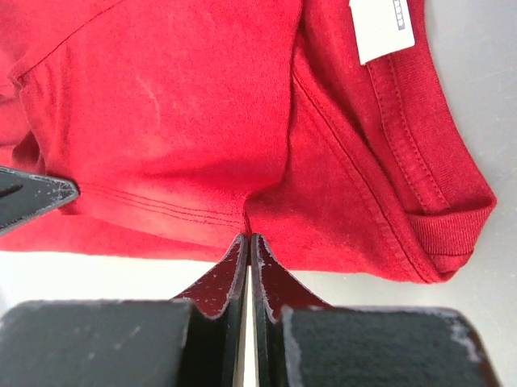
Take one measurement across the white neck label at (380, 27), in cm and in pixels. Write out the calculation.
Actual size ≈ 2.1 cm
Edges: (355, 32), (410, 22)
Size in the image = √((410 - 355)² + (32 - 22)²) = 56 px
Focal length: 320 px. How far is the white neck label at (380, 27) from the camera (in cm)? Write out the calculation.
Depth = focal length × actual size / size in the image = 320 × 2.1 / 56 = 12.0 cm
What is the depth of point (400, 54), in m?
0.129
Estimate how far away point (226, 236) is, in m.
0.172
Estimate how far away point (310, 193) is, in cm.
16.0
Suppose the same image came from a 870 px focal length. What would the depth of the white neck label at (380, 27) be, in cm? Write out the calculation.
Depth = focal length × actual size / size in the image = 870 × 2.1 / 56 = 32.6 cm
